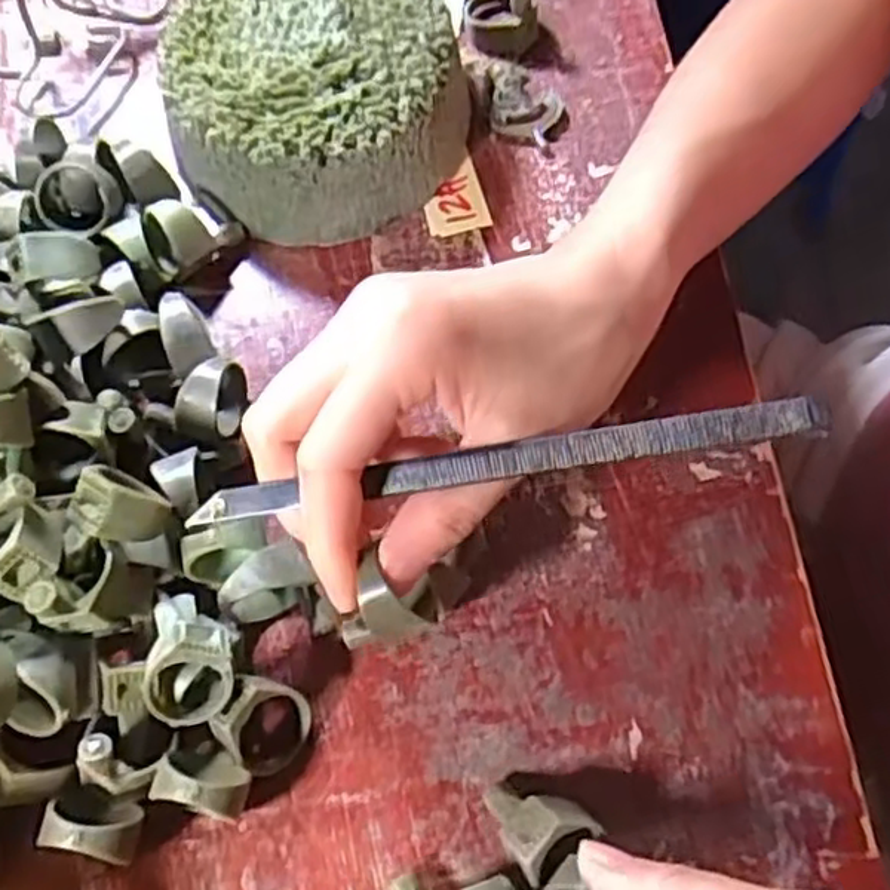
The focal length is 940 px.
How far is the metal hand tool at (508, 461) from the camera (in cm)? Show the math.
Edge pixels: (194, 511), (821, 414)
Actual size across the view ≈ 16.4 cm
Size in pixels = √((821 − 194)² + (511 − 414)²) = 634 px
Distance from the camera = focal length × actual size ÷ size in pixels = 940 × 16.4 ÷ 634 = 24.3 cm
